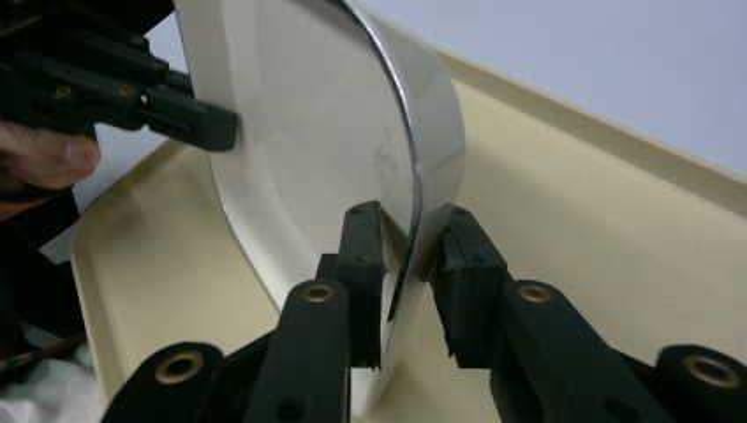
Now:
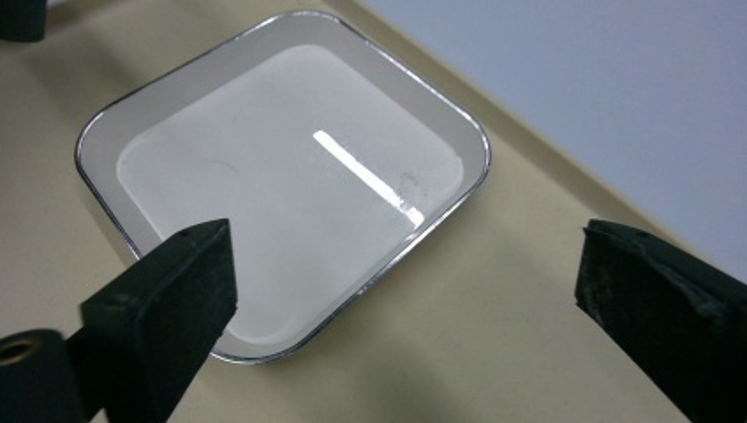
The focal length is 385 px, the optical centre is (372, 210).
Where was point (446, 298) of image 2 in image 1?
hidden
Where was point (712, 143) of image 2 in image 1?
out of view
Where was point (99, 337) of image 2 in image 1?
on the gripper
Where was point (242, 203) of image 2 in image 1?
hidden
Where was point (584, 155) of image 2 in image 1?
[718, 156]
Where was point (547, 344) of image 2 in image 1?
hidden
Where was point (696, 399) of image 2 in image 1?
on the gripper
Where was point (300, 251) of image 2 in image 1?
hidden
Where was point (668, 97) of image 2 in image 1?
out of view
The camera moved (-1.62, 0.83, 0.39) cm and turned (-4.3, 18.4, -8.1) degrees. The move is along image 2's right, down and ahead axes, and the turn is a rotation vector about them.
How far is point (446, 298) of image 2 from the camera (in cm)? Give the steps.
In image 1: hidden, so can't triangulate
Depth ≈ 15.9 cm
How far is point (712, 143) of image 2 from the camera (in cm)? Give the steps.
In image 1: out of view, so can't triangulate
Depth ≈ 19.8 cm
